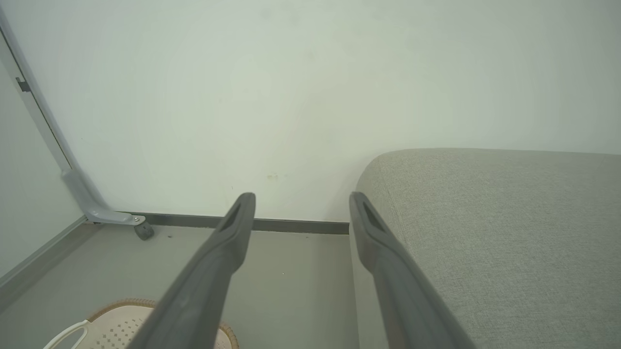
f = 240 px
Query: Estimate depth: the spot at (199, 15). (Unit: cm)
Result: 48.0 cm
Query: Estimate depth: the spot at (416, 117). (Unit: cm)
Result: 54.3 cm
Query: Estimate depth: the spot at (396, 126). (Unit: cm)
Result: 56.0 cm
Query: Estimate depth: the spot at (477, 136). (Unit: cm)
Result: 55.0 cm
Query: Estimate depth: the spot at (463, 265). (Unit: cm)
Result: 25.1 cm
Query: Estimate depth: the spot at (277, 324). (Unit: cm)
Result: 53.4 cm
